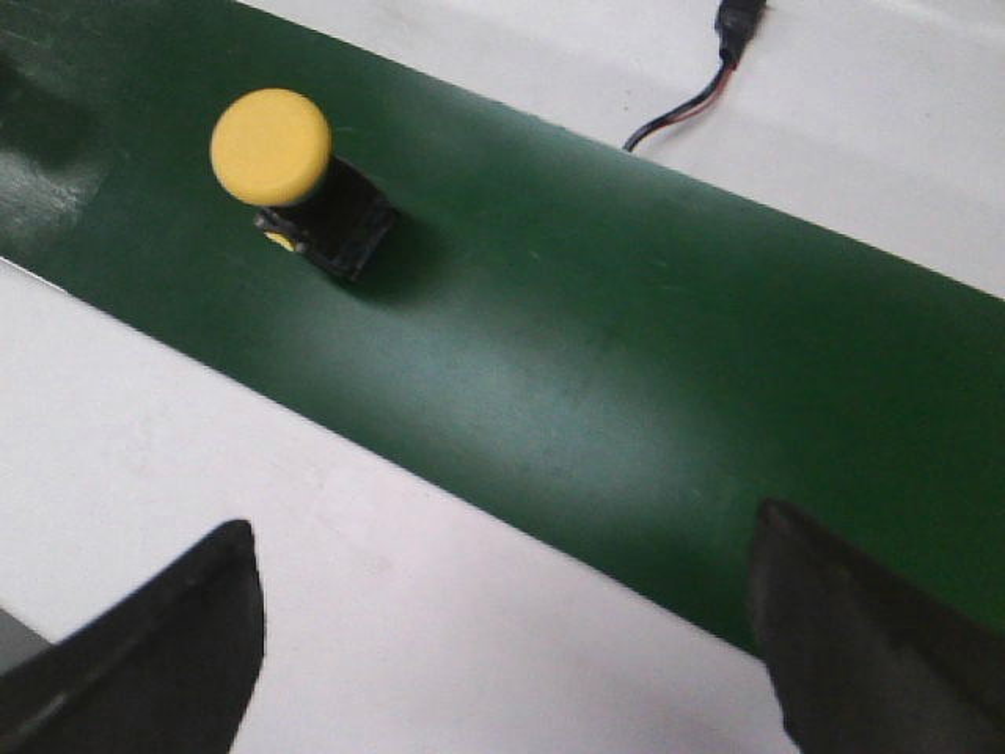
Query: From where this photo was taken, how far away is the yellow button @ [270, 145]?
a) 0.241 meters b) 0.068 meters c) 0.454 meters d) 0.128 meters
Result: a) 0.241 meters
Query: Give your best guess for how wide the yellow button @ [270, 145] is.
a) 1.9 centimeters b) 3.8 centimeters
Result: b) 3.8 centimeters
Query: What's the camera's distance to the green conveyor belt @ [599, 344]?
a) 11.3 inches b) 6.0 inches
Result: a) 11.3 inches
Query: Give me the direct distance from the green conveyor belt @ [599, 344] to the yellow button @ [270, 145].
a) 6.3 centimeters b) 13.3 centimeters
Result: b) 13.3 centimeters
